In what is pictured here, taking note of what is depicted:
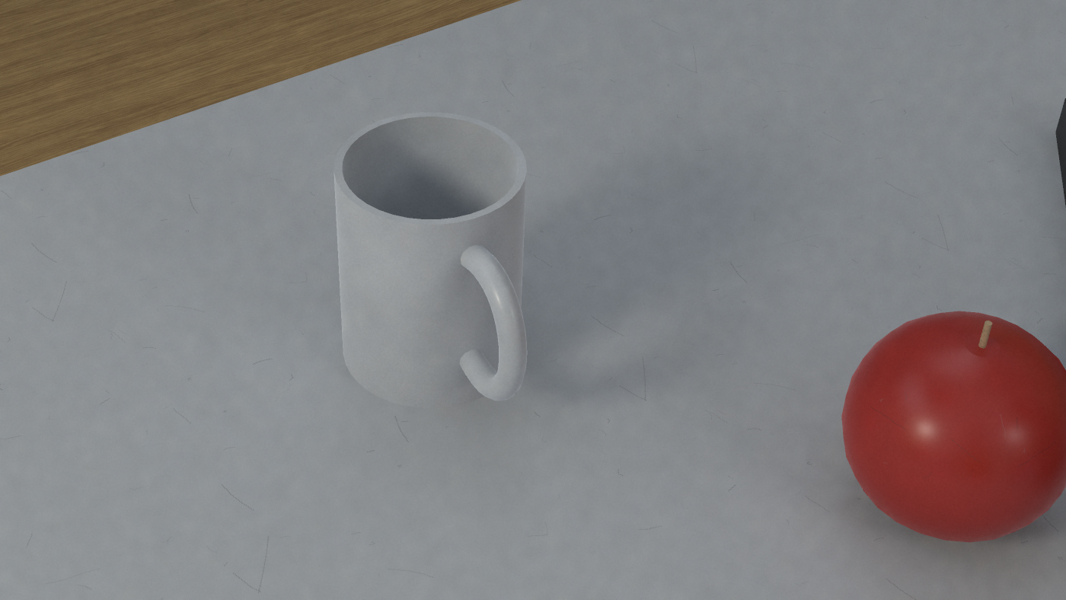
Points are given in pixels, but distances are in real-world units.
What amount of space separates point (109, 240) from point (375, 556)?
0.700 feet

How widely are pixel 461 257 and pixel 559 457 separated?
0.086 meters

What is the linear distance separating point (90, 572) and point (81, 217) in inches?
8.00

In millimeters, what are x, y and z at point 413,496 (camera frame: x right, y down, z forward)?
(-43, 71, 609)

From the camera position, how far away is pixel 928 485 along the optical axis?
56.1cm

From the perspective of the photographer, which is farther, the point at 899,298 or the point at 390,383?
the point at 899,298

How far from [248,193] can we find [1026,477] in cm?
36.1

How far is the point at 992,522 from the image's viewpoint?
566 mm

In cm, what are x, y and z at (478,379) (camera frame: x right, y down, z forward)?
(-2.0, 2.9, 62.2)

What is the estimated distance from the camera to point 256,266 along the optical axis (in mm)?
707

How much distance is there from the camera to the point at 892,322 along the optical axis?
2.274ft

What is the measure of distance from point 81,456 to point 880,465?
0.288 metres

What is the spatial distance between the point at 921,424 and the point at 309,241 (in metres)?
0.285

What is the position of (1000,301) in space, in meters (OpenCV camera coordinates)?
(0.196, 0.001, 0.706)

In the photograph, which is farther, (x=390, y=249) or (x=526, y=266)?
(x=526, y=266)

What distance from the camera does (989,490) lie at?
557 mm

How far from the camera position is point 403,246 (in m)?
0.595

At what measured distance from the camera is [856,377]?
0.591 m

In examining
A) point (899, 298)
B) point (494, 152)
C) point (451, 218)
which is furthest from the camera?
point (899, 298)

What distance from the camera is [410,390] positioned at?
640 mm

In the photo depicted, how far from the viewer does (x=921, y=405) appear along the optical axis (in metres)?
0.560

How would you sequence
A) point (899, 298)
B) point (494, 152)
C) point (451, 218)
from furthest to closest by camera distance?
point (899, 298) > point (494, 152) > point (451, 218)
